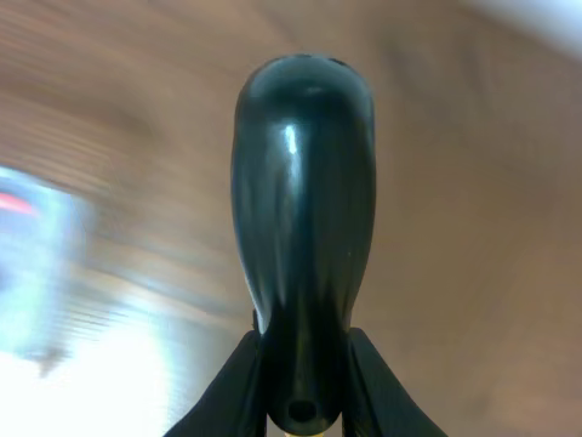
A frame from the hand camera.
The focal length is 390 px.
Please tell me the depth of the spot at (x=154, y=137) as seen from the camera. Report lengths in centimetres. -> ~31.3 centimetres
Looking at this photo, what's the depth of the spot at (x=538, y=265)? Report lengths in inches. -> ~13.7 inches
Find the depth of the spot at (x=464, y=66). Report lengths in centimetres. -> ~33.7 centimetres
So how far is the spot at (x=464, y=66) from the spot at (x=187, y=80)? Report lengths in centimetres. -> ~23.7 centimetres
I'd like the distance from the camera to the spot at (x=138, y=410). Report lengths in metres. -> ~0.316 metres
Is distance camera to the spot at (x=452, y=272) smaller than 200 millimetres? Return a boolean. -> false
